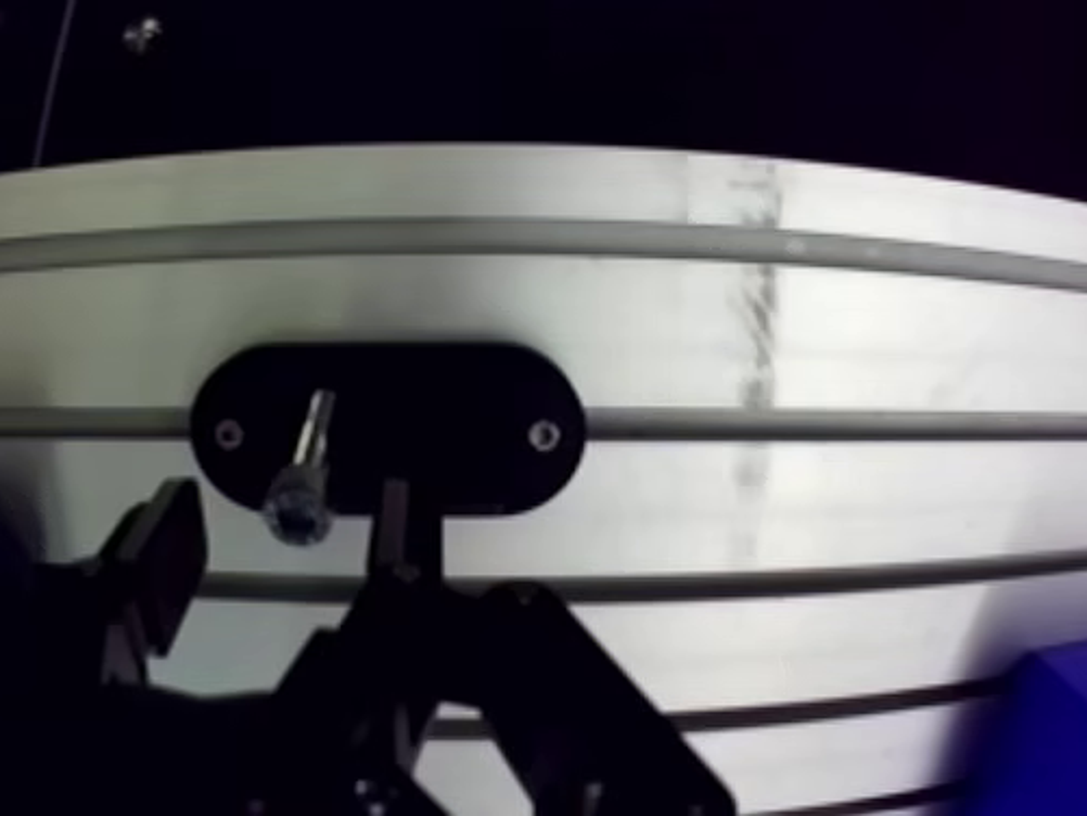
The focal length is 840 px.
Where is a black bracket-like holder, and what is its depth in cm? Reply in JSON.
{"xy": [456, 411], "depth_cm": 21.1}
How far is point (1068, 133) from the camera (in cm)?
19.4
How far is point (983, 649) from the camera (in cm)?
24.2
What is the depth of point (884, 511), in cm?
22.7
